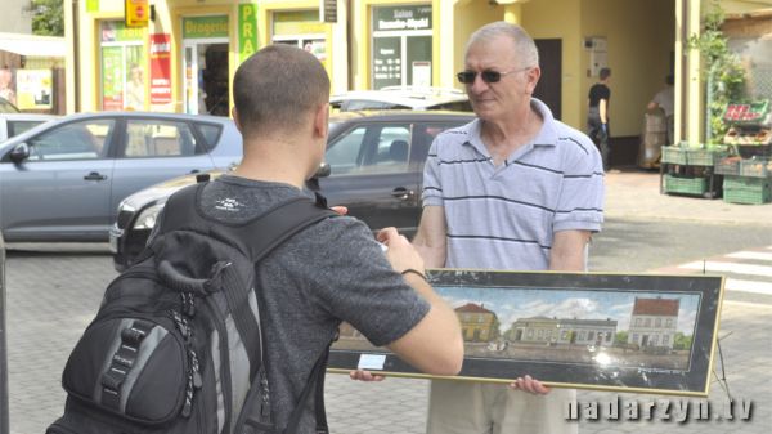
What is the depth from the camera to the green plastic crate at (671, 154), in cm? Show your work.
Opposite edges: (661, 155), (686, 155)
Physical size parallel to the image plane ≈ 38.0 cm
Size in pixels = 686 - 661 = 25 px
Focal length ≈ 1270 px
Depth = focal length × physical size / size in pixels = 1270 × 38.0 / 25 = 1930.4 cm
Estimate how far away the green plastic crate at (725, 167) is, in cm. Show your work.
Opposite edges: (714, 166), (739, 166)
Physical size parallel to the image plane ≈ 35.9 cm
Size in pixels = 739 - 714 = 25 px
Depth = focal length × physical size / size in pixels = 1270 × 35.9 / 25 = 1823.7 cm
